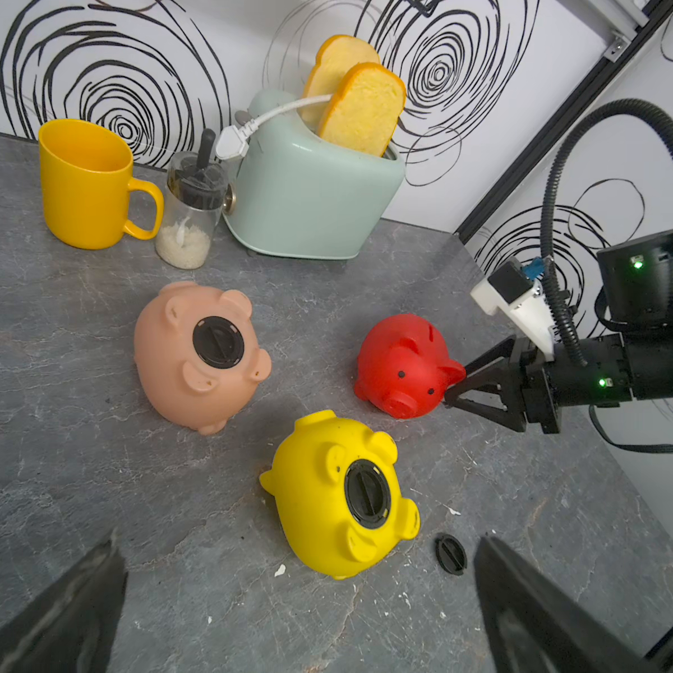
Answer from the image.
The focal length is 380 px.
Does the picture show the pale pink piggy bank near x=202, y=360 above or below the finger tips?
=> above
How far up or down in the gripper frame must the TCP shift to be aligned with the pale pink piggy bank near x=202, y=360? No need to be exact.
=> 6 centimeters down
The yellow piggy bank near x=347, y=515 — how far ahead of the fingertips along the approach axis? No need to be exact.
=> 12 centimeters
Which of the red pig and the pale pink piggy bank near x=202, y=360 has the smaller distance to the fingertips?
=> the pale pink piggy bank
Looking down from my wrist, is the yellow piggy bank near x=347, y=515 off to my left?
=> no
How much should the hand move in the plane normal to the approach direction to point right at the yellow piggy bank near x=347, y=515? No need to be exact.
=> 4 centimeters right; 13 centimeters down
